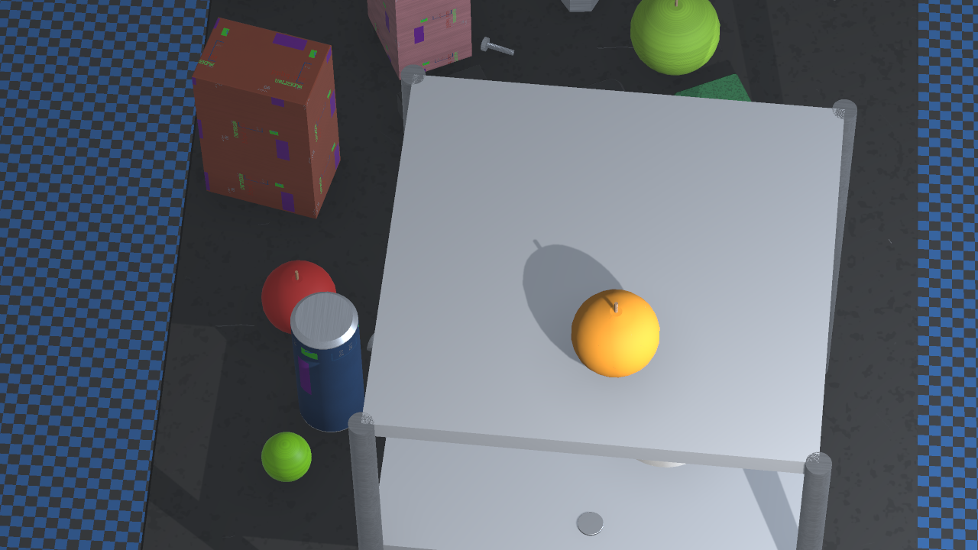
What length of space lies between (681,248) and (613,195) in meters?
0.07

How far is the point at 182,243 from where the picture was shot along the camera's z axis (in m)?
3.22

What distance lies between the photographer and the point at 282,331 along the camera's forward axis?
314.9cm

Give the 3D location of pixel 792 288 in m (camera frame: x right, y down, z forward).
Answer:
(0.216, 0.010, 2.758)

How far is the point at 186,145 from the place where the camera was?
13.310 ft

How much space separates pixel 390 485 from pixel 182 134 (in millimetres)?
1255

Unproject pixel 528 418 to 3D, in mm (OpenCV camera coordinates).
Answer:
(27, 100, 2701)

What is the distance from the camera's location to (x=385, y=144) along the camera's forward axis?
10.730ft

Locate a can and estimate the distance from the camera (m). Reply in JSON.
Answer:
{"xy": [327, 360], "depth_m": 3.021}

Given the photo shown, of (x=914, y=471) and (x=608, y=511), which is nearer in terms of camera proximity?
(x=608, y=511)

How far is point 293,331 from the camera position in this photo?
3.02 m

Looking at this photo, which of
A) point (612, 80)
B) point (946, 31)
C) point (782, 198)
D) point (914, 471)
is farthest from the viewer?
point (946, 31)

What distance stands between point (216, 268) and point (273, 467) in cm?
21.7

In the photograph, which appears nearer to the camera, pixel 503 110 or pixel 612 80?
pixel 503 110

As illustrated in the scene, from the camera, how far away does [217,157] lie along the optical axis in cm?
319.8

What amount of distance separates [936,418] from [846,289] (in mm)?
707

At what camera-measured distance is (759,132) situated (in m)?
2.83

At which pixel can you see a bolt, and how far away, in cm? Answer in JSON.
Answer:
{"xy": [494, 46], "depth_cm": 331.5}

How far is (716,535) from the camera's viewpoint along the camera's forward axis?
9.333 ft
